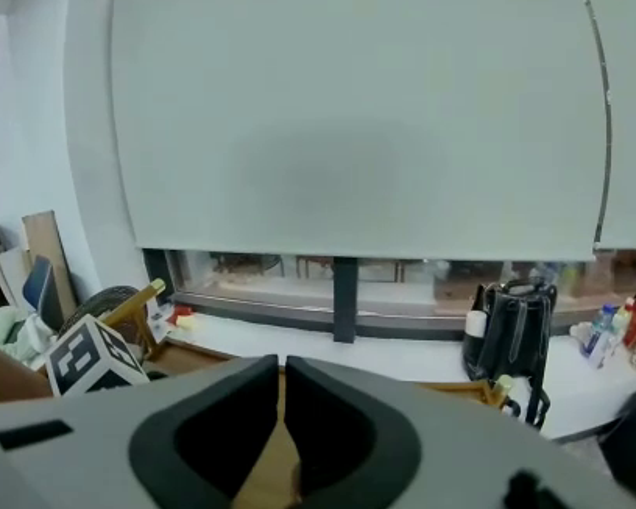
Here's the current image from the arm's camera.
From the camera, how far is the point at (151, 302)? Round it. 0.98m
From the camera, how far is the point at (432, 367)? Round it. 0.75m
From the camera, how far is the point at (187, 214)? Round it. 0.75m
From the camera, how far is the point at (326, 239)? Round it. 0.69m
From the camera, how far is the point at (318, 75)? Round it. 0.53m
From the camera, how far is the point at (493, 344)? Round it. 0.62m
